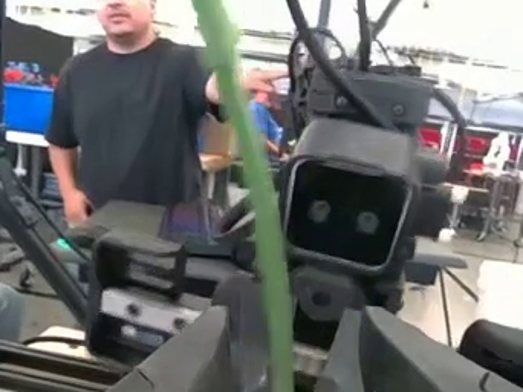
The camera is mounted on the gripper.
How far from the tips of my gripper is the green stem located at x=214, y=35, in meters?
Approximately 0.062m.
